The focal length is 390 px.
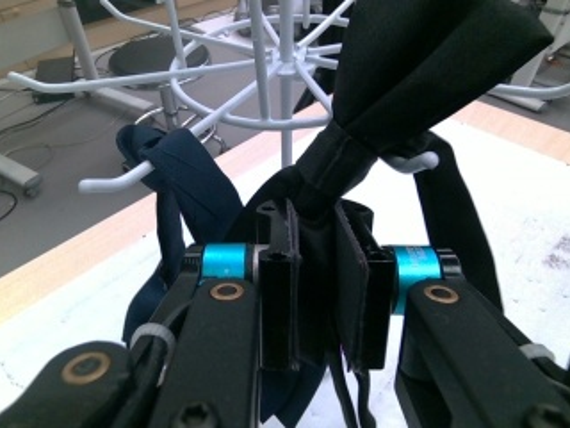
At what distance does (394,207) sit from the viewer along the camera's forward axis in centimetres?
39.2

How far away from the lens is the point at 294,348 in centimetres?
8.5

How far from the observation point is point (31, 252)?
1.17 meters

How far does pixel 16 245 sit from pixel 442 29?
4.668 ft

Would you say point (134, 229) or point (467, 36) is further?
point (134, 229)

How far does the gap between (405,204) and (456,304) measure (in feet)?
1.12

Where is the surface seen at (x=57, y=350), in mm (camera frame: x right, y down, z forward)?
(-167, 100, 277)

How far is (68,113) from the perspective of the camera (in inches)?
68.81

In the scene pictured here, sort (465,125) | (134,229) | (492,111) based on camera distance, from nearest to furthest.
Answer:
(134,229) < (465,125) < (492,111)

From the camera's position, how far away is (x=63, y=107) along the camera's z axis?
1.78m

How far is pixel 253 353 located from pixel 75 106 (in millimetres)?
2068

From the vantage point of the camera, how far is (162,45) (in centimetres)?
124.6

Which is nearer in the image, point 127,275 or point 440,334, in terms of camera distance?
point 440,334

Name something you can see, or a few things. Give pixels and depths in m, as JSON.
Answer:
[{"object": "black strap", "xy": [342, 161], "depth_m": 0.087}]

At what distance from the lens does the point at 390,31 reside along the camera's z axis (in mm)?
77

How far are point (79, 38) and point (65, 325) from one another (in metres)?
1.68

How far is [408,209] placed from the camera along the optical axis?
1.283ft

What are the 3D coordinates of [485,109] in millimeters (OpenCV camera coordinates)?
(286, -149, 557)
